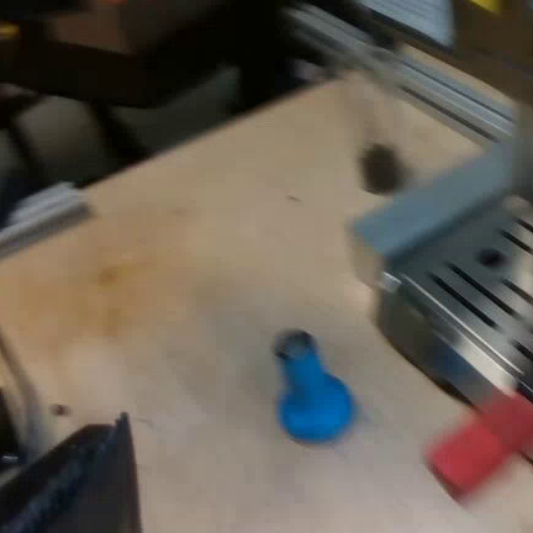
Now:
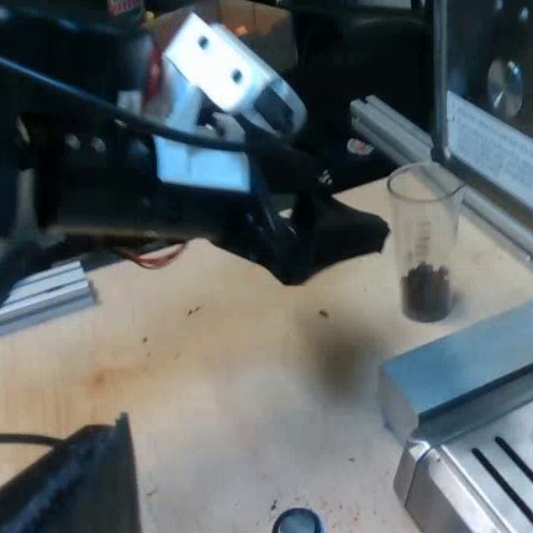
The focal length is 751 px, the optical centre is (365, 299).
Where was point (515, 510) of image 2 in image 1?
[467, 312]
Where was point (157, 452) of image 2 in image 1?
[169, 324]
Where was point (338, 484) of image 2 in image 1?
[325, 326]
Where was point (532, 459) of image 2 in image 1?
[476, 274]
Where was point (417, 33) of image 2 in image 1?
out of view
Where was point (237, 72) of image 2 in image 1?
out of view
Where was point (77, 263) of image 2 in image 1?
[66, 184]
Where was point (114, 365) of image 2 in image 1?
[117, 264]
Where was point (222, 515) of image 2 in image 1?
[233, 362]
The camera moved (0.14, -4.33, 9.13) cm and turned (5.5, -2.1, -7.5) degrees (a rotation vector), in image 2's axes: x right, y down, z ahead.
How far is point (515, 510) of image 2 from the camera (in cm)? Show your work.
Match in image 1: (467, 312)
Lens distortion: small
Without the rotation = (467, 312) rotated by (-5.5, 2.1, 7.5) degrees = (489, 400)
Disparity in y = 400 - 510 = -110 px
Pixels from centre = 400 - 299 = 101 px
Depth = (focal length * move down - pixels from centre * move ahead) / disparity = (751 * (-4.33) - 101 * 9.13) / (-110) = (-3251.83 - 922.13) / (-110) = -4173.96 / (-110) = 37.9 cm
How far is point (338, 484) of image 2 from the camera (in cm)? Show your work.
Match in image 1: (325, 326)
Lens distortion: small
Without the rotation = (325, 326) rotated by (-5.5, 2.1, 7.5) degrees = (344, 395)
Disparity in y = 395 - 484 = -89 px
Pixels from centre = 395 - 299 = 96 px
Depth = (focal length * move down - pixels from centre * move ahead) / disparity = (751 * (-4.33) - 96 * 9.13) / (-89) = (-3251.83 - 876.48) / (-89) = -4128.31 / (-89) = 46.4 cm
